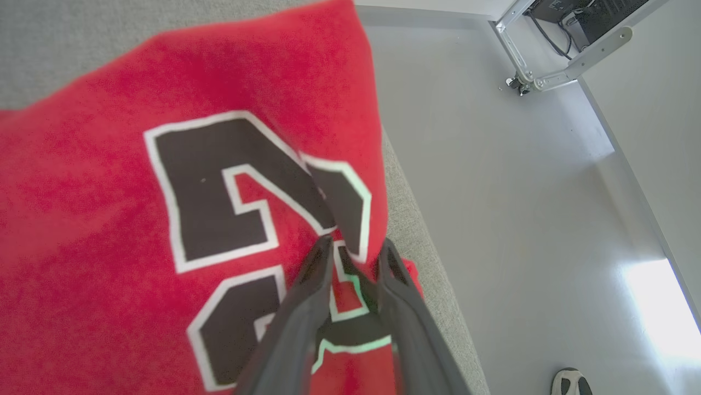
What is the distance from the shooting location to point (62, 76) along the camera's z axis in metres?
0.125

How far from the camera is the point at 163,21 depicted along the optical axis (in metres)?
0.157

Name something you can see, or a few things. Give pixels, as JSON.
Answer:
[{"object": "black lettering", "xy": [207, 192]}]

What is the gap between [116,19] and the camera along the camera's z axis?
0.146 meters

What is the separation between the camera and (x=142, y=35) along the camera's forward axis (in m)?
0.148

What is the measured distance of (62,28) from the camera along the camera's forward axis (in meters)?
0.132
